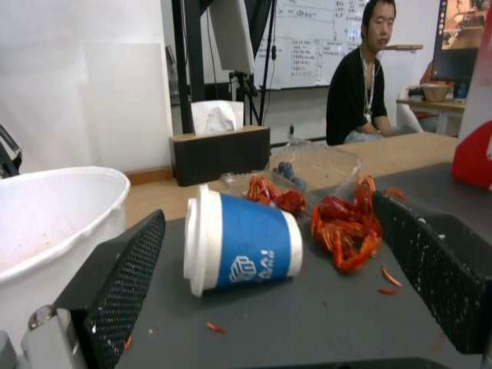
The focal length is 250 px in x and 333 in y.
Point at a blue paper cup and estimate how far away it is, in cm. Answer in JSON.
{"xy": [240, 240], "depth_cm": 25.0}
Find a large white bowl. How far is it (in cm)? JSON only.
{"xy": [59, 213], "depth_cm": 31.9}
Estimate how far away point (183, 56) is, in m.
1.194
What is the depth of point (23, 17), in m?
0.493
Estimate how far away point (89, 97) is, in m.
0.511
